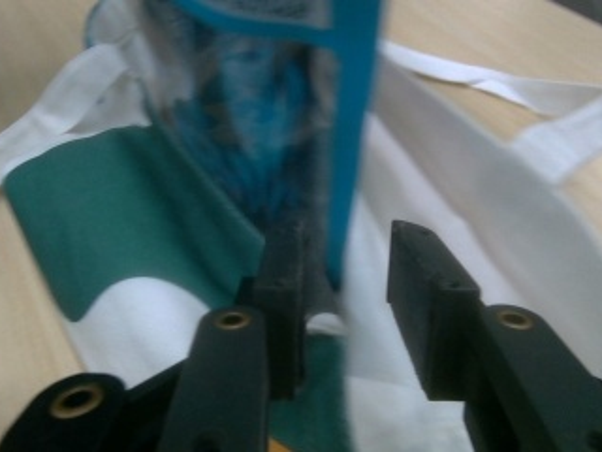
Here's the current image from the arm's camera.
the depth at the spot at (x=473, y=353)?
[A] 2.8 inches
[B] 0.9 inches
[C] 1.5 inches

A

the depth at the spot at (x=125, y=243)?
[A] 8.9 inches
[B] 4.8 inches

A

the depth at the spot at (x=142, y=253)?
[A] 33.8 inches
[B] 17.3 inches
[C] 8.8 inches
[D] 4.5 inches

C

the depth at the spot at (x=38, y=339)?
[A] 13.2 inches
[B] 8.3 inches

B

